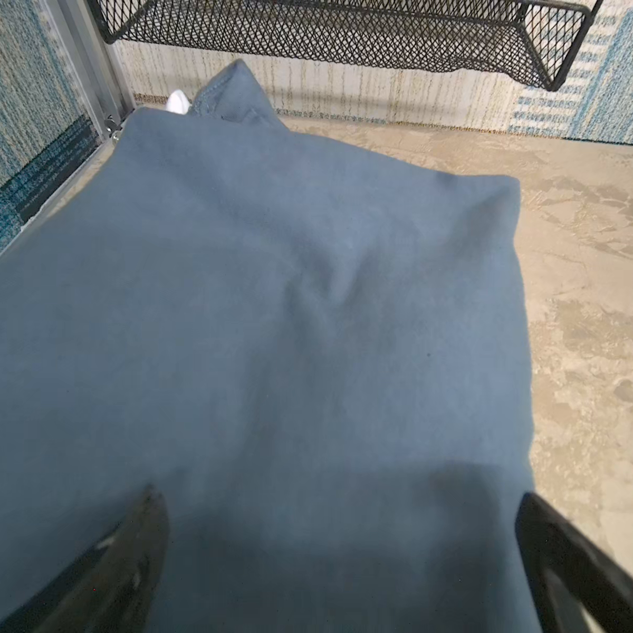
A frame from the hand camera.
Query: How far do the fingertips need to slide left or right to match up with the grey-blue shirt at pixel 265,285?
Result: 3.0 cm to the left
Query: The grey-blue shirt at pixel 265,285: how far in front of the fingers, along the direction the hand points?
Result: 7.3 cm
